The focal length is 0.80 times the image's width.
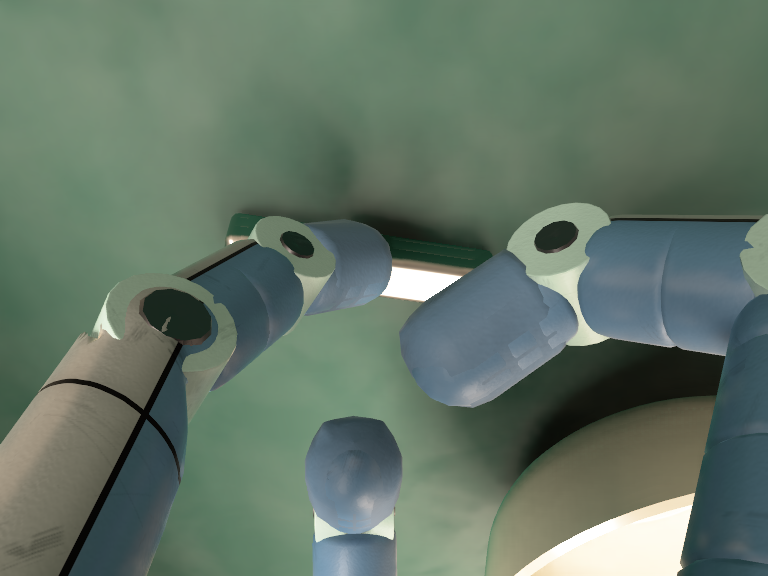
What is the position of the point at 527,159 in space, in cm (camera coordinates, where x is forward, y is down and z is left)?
(14.2, -2.9, -3.3)

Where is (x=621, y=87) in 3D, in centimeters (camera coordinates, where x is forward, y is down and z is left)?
(13.3, -4.3, -5.1)

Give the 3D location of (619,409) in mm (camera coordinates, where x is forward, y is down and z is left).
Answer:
(198, 39, -75)

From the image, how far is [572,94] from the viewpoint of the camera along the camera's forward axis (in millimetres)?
133

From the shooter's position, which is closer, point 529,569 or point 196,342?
point 196,342

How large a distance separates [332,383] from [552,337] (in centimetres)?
10.4

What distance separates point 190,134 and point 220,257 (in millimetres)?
49

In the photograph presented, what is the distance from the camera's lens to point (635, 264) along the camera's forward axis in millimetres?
82

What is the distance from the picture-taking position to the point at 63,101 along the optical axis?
0.129 metres

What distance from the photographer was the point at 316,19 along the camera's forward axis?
0.399 ft

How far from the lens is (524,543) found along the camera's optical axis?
0.520ft

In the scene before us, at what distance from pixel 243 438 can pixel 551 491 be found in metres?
0.096

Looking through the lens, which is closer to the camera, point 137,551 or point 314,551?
point 137,551

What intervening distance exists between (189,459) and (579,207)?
0.159 meters

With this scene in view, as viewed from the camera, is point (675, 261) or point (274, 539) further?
point (274, 539)

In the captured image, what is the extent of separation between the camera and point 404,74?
129 mm

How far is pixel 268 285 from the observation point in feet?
0.323

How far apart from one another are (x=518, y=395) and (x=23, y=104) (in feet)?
0.492

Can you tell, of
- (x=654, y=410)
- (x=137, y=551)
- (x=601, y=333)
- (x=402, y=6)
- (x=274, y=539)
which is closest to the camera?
(x=137, y=551)

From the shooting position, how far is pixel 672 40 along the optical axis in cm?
12.7

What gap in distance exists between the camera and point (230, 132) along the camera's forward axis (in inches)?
5.32

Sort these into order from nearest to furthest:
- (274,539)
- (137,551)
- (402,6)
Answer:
1. (137,551)
2. (402,6)
3. (274,539)
